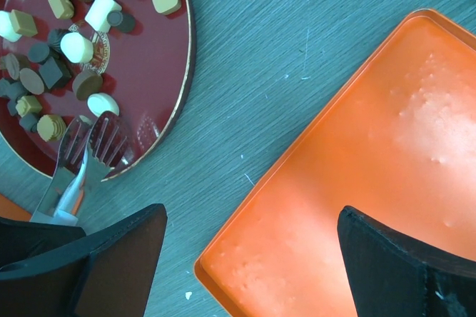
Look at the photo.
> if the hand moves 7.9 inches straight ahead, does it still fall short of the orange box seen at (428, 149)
no
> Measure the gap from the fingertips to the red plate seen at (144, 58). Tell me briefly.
10.1 inches from the fingertips.
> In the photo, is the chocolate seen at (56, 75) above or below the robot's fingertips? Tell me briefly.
The chocolate seen at (56, 75) appears above the robot's fingertips in the photo.
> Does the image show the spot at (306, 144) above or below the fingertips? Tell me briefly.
In the image, the spot at (306, 144) is above the fingertips.
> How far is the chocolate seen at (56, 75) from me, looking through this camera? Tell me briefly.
13.6 inches, roughly.
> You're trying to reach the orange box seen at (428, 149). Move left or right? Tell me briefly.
It's right for the orange box seen at (428, 149).
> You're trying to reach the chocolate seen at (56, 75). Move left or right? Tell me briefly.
Looks like left.
